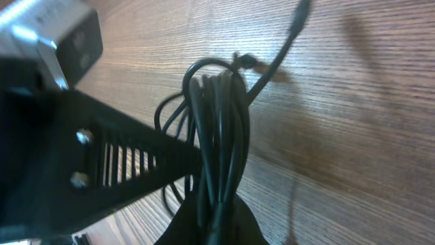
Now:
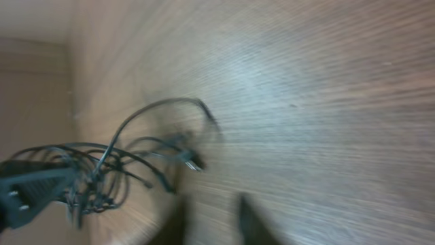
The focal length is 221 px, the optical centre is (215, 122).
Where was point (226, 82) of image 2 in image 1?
[395, 33]
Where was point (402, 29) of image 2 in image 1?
out of view
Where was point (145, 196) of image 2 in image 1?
hidden
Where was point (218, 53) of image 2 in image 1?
out of view
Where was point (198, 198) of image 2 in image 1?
[255, 175]
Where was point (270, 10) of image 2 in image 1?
out of view
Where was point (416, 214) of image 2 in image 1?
out of view
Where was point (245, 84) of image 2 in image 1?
out of view
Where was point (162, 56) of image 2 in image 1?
out of view
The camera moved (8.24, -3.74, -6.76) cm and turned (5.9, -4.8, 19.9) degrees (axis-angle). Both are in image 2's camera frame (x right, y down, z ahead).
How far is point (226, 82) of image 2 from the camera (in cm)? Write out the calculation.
Match in image 1: (395, 33)
Lens distortion: small
Corrected for the turn = (395, 33) rotated by (-5.9, 4.8, -19.9) degrees = (378, -6)
Shift in x = 378 - 226 = 152 px
Pixels from centre = 378 - 215 = 163 px
Depth = (focal length * move right - pixels from centre * move ahead) / shift = (221 * 8.24 - 163 * (-6.76)) / 152 = (1821.04 - (-1101.88)) / 152 = 2922.92 / 152 = 19.2 cm
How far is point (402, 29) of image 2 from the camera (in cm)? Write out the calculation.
Match in image 1: out of view, so can't triangulate
Depth by eye ≈ 10.1 cm
